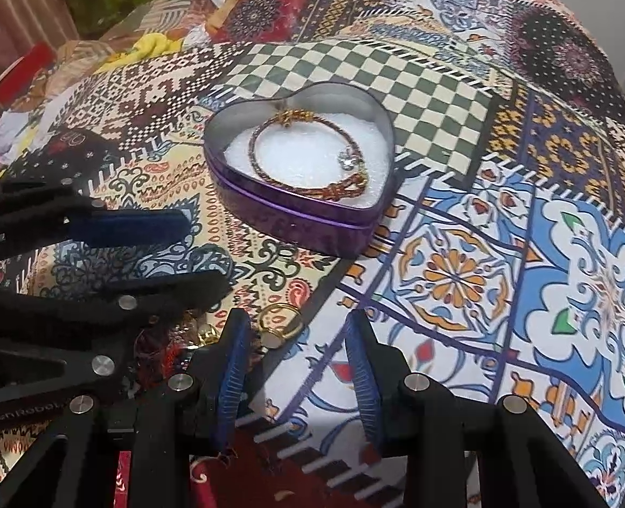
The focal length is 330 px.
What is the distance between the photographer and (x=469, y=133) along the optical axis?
7.92 inches

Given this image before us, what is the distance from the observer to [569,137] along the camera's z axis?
0.677ft

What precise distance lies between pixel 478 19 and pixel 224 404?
64.7 centimetres

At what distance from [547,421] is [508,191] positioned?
13.6cm

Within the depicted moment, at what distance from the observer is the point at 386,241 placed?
0.538 ft

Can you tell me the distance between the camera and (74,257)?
166 millimetres

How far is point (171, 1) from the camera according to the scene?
2.567 ft

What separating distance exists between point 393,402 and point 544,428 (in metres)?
0.04

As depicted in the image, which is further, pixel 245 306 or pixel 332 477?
pixel 245 306

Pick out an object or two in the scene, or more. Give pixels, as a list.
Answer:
- gold ring (281, 317)

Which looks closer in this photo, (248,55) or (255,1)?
(248,55)

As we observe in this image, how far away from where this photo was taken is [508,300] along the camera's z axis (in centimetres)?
14.0

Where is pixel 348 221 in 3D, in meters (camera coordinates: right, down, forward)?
(0.015, -0.014, 0.140)

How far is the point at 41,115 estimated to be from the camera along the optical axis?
542 mm

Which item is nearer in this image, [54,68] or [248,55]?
[248,55]

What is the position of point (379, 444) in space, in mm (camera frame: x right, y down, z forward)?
(17, 46, 70)

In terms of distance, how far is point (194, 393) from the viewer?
0.239 feet

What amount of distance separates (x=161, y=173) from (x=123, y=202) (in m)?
0.03
